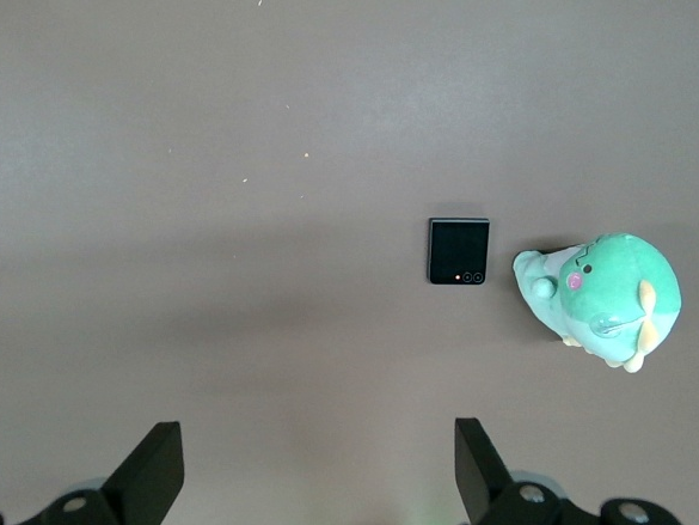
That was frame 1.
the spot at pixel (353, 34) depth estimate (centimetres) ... 53.2
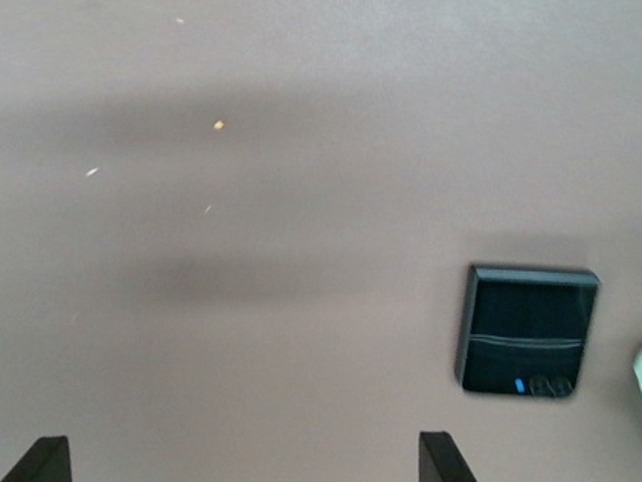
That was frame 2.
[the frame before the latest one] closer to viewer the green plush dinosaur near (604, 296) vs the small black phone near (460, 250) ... green plush dinosaur
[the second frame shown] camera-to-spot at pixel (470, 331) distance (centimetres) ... 36.3
